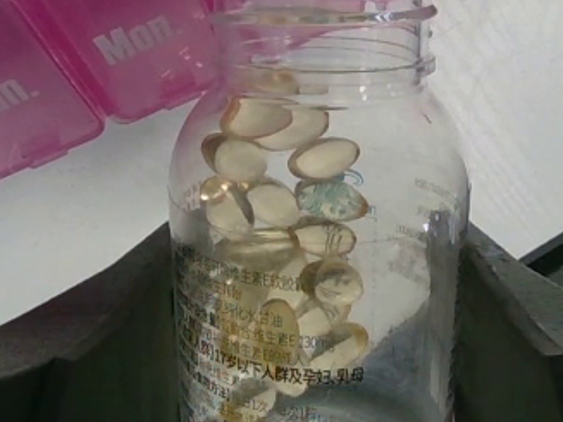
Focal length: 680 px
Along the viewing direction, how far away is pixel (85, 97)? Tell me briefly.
That's 12.3cm.

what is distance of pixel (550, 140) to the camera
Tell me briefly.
Somewhere near 23.9cm.

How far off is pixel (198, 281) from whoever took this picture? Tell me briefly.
10.8cm from the camera.

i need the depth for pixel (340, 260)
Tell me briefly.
10.0cm, roughly.

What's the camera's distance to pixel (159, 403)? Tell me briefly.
I'd say 11.1cm.

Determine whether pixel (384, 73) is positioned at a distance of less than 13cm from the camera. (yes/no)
yes

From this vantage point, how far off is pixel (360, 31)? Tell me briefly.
I'd say 9.7cm.

